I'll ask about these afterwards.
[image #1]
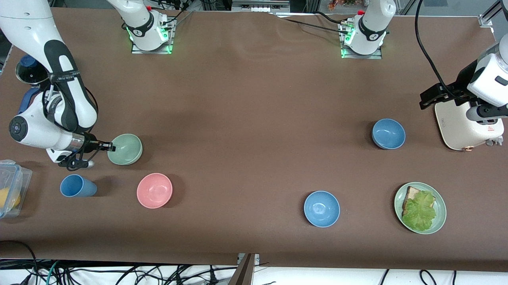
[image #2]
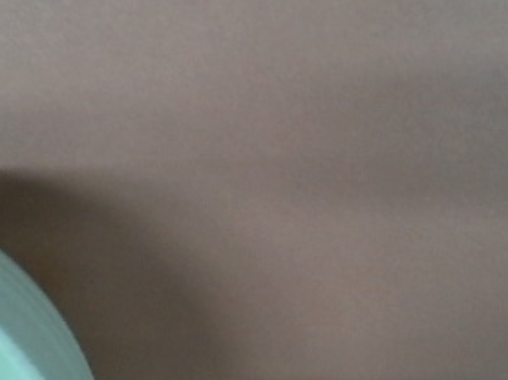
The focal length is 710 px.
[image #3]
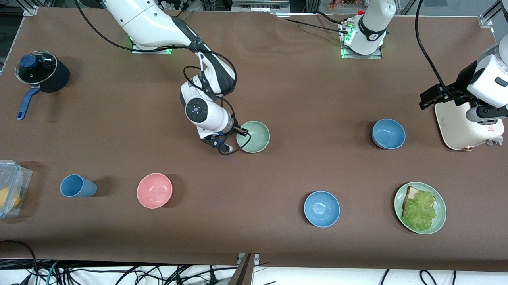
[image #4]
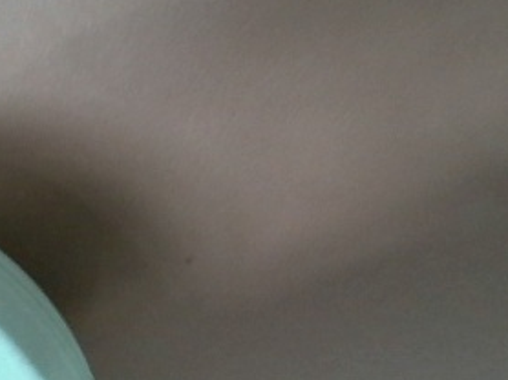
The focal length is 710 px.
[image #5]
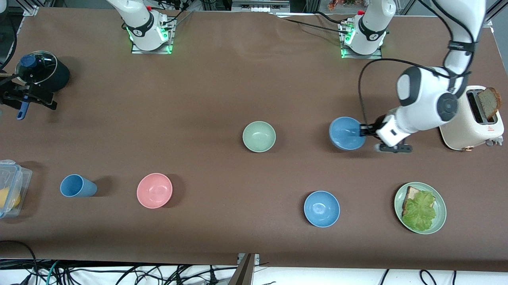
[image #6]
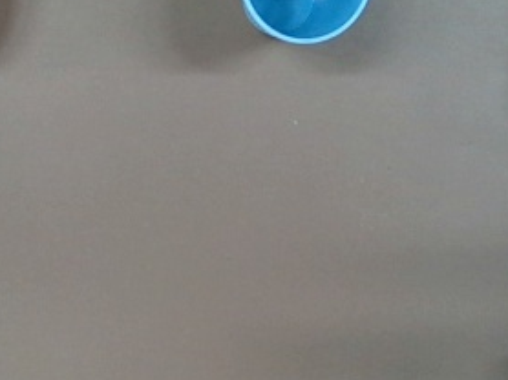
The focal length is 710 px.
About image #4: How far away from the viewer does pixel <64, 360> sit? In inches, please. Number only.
5.1
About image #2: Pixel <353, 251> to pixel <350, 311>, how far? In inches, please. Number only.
0.6
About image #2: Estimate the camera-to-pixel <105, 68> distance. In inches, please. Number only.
6.4
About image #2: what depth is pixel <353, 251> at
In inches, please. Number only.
6.7
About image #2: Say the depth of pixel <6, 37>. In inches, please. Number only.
6.3
